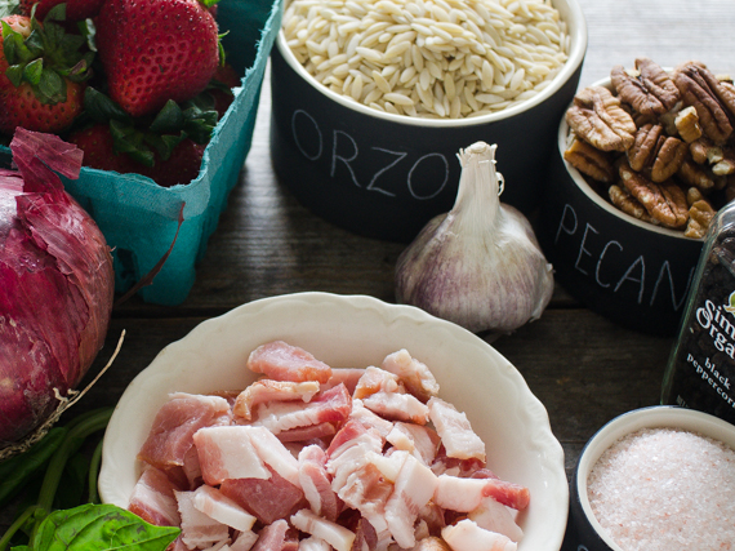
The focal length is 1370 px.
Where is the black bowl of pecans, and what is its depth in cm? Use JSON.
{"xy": [649, 185], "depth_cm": 42.7}
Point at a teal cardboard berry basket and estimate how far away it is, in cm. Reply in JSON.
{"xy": [117, 192], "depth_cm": 41.2}
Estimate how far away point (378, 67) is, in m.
0.461
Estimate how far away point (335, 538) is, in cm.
38.2
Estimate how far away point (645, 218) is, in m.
0.423
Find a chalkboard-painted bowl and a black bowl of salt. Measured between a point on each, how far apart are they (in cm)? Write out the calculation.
Chalkboard-painted bowl: at (400, 147), depth: about 44.5 cm
Black bowl of salt: at (676, 529), depth: about 38.0 cm
Difference across the image: about 13.0 cm
Depth difference = 44.5 - 38.0 = 6.5 cm
Total distance = sqrt(difference across the image^2 + depth difference^2) = sqrt(13.0^2 + 6.5^2) = 14.5 cm
